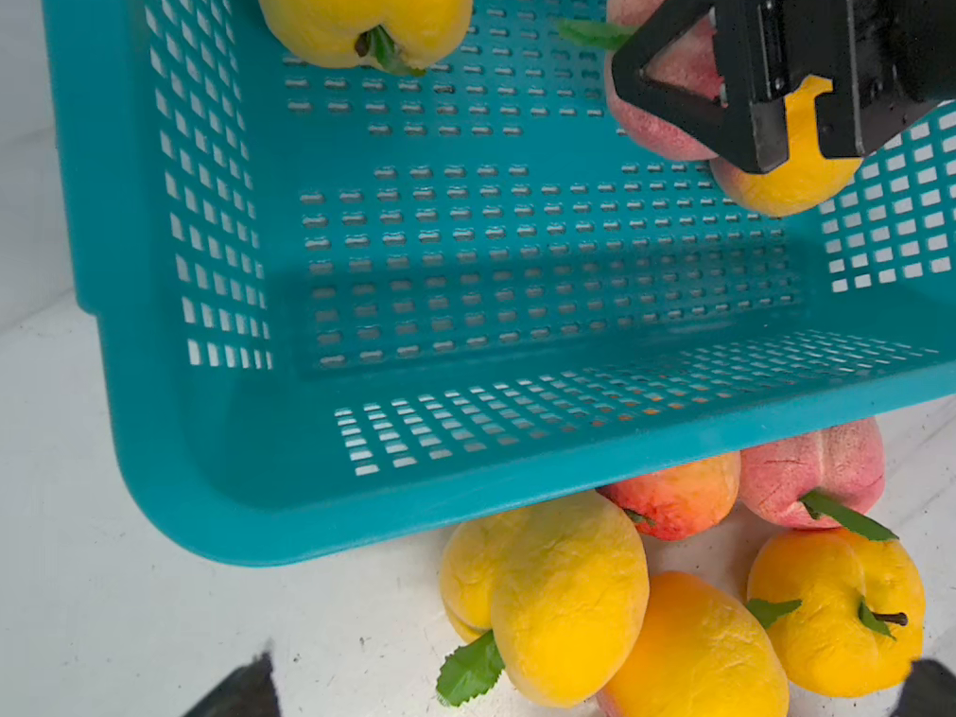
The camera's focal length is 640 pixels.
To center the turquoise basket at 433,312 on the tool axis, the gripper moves 6 centimeters left and 3 centimeters down.
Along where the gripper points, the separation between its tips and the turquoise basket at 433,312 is 19 centimeters.
